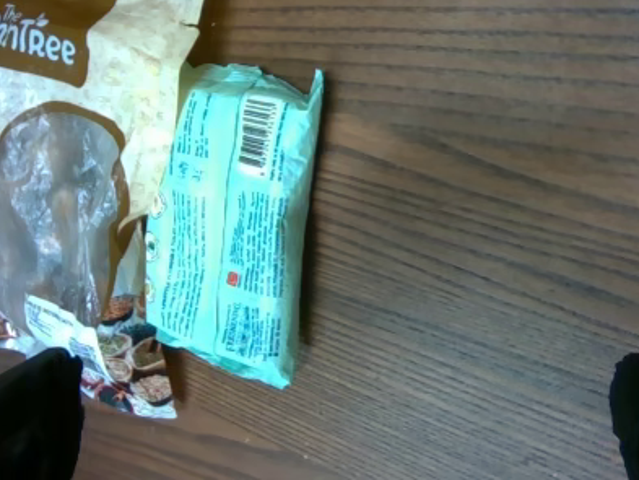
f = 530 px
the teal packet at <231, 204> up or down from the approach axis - down
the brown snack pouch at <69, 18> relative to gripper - 11.7 centimetres left, then 4.5 centimetres up, then 14.5 centimetres forward
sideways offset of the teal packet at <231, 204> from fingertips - 5.0 centimetres left
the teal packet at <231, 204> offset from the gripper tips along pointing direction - 11.0 centimetres
